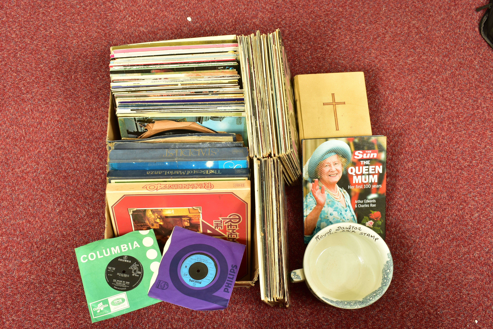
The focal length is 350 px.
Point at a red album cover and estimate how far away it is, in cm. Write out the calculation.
Position in the image: (184, 210)
Endpoints: (107, 200), (249, 217)
Size in the image = √((249 − 107)² + (217 − 200)²) = 143 px
Physical size ≈ 32.3 cm
Depth = focal length × physical size / size in the image = 350 × 32.3 / 143 = 79.1 cm
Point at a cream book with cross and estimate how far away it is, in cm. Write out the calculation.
Position in the image: (331, 105)
Endpoints: (294, 97), (369, 112)
Size in the image = √((369 − 294)² + (112 − 97)²) = 76 px
Physical size ≈ 20.5 cm
Depth = focal length × physical size / size in the image = 350 × 20.5 / 76 = 94.4 cm
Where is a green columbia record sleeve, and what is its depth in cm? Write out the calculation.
Position in the image: (119, 273)
Endpoints: (91, 319), (149, 230)
Size in the image = √((149 − 91)² + (319 − 230)²) = 106 px
Physical size ≈ 24.2 cm
Depth = focal length × physical size / size in the image = 350 × 24.2 / 106 = 79.9 cm
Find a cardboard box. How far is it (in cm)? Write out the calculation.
Position in the image: (109, 226)
Endpoints: (106, 140), (257, 272)
Size in the image = √((257 − 106)² + (272 − 140)²) = 201 px
Physical size ≈ 48.0 cm
Depth = focal length × physical size / size in the image = 350 × 48.0 / 201 = 83.6 cm
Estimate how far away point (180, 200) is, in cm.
78.4
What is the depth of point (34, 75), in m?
1.011
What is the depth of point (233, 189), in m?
0.768
